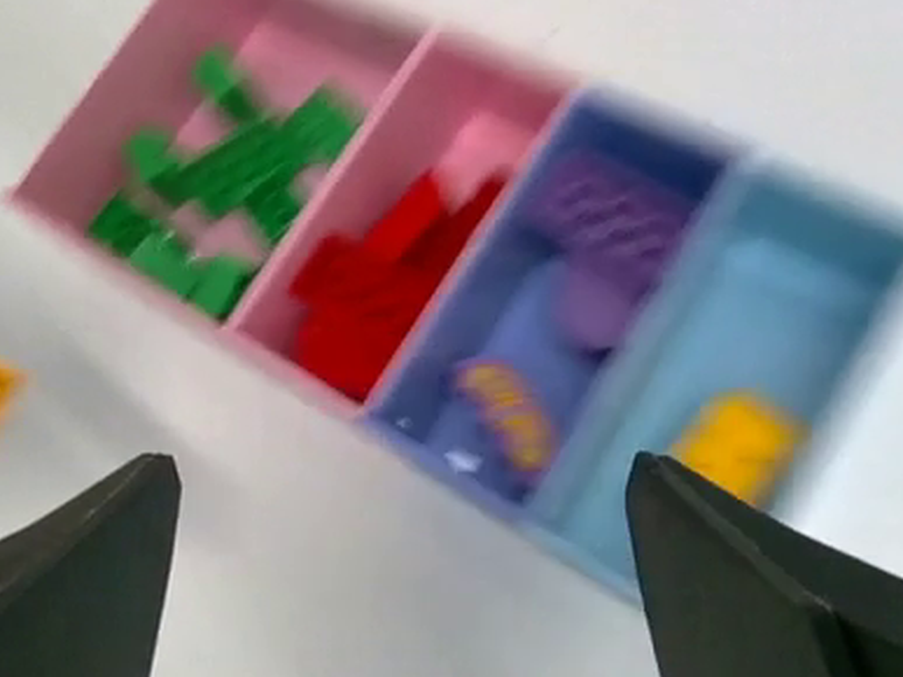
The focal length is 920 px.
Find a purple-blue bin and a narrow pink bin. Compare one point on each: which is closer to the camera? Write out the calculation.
Purple-blue bin: at (579, 248), depth ≈ 37.8 cm
Narrow pink bin: at (465, 115), depth ≈ 46.3 cm
Depths: 37.8 < 46.3
Answer: purple-blue bin
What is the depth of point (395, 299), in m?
0.41
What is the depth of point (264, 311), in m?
0.40
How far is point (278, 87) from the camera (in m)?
0.51
